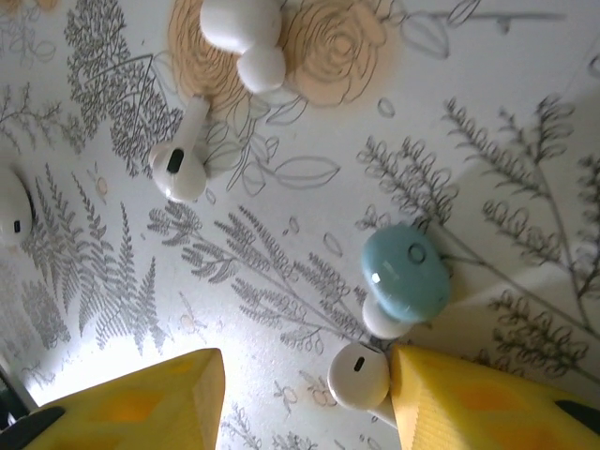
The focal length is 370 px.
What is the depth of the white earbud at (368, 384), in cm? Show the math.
Real size: about 1.6 cm
Edge pixels: (358, 409), (383, 352)
Size in pixels = sqrt((383 - 358)^2 + (409 - 352)^2) = 62 px
Depth = focal length * real size / size in pixels = 370 * 1.6 / 62 = 9.5 cm
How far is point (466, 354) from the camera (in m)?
0.084
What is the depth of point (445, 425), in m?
0.059
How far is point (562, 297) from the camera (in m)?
0.070
